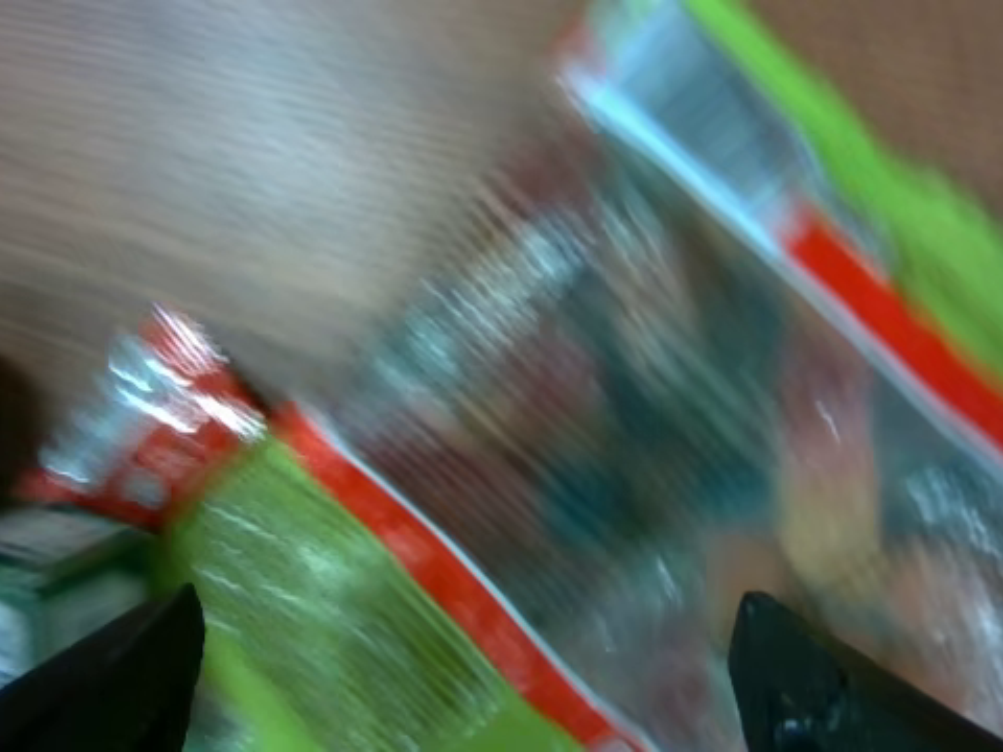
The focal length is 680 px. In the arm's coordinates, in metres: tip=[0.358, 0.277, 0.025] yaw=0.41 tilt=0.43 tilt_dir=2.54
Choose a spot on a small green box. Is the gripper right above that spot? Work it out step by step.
Small green box: at (28, 583)
Going straight down, the gripper lands at: (496, 568)
Error right in the image ≈ -0.075 m
Error up in the image ≈ -0.002 m
Image right, in the arm's axes = (cos(yaw), sin(yaw)) = (cos(0.41), sin(0.41)) = (0.917, 0.399)
Image up, in the arm's axes = (-sin(yaw), cos(yaw)) = (-0.399, 0.917)
Move = error right × image right + error up × image up = -0.075 × (0.917, 0.399) + (-0.002) × (-0.399, 0.917) = (-0.068, -0.032) m
Target = tip + move = (0.358, 0.277) + (-0.068, -0.032) = (0.290, 0.245) m
Distance to move = √((-0.068)² + (-0.032)²) = 0.075 m
Lined up (within 0.02 m)? 0.075 ≥ 0.02, so no
